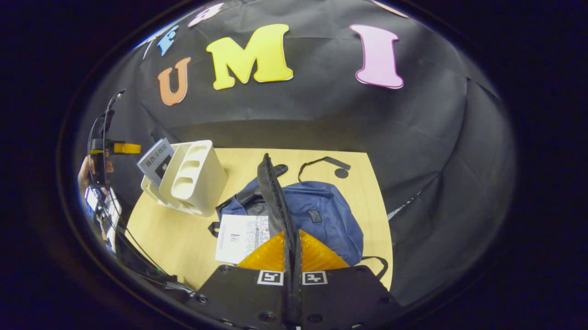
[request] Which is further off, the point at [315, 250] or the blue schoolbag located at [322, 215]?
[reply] blue schoolbag located at [322, 215]
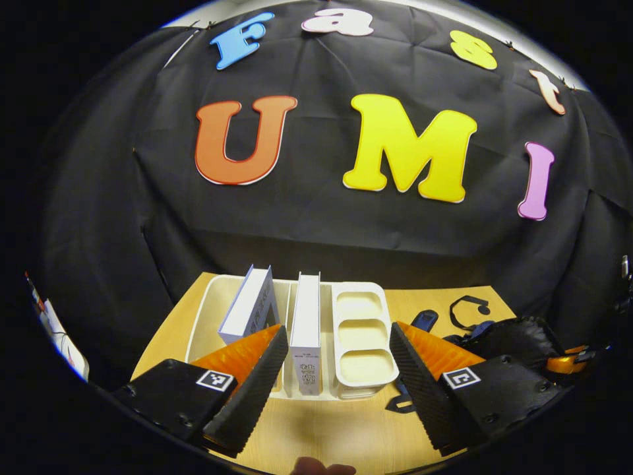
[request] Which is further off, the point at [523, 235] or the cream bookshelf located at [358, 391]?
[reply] point at [523, 235]
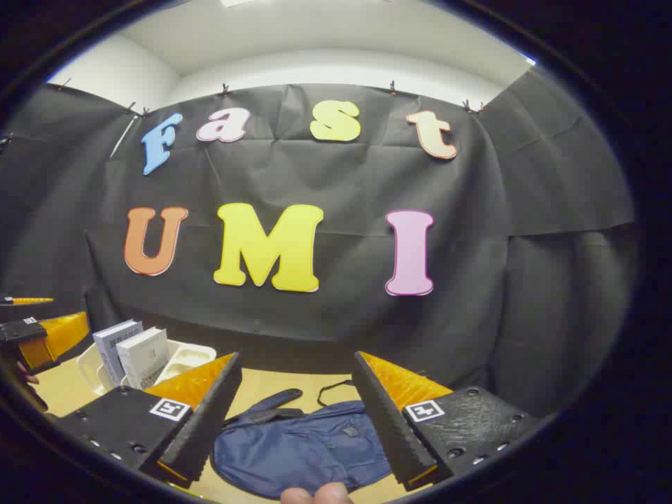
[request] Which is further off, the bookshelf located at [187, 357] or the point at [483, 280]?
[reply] point at [483, 280]
